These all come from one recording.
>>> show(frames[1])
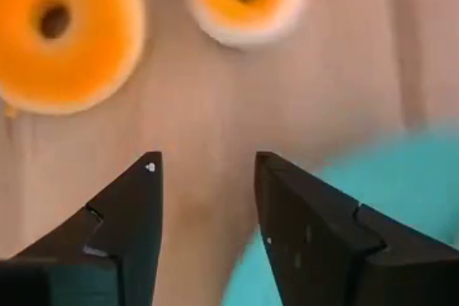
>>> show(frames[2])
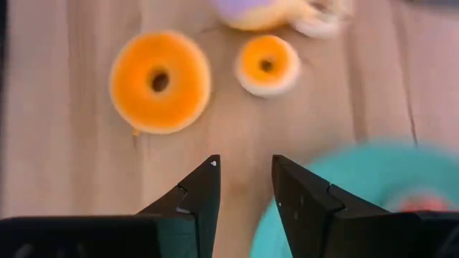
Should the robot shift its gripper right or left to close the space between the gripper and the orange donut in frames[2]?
Left
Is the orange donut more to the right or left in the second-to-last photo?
Left
